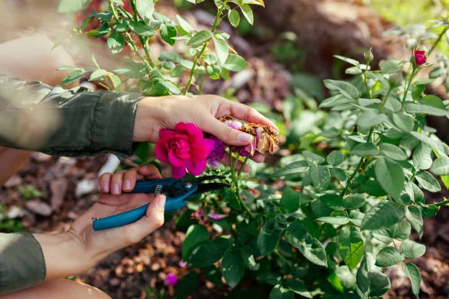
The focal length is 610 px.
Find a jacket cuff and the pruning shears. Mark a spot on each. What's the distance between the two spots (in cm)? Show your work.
Jacket cuff: pixel (115, 123), depth ≈ 72.8 cm
Pruning shears: pixel (158, 188), depth ≈ 74.5 cm
Gap in the image plane ≈ 9.2 cm
Depth gap = 74.5 - 72.8 = 1.7 cm
Distance = √(gap in the image plane² + depth gap²) = √(9.2² + 1.7²) = 9.4 cm
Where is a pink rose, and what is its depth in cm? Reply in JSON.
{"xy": [183, 149], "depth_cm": 66.9}
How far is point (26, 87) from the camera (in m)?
0.74
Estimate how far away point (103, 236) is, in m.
0.69
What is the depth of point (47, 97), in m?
0.74
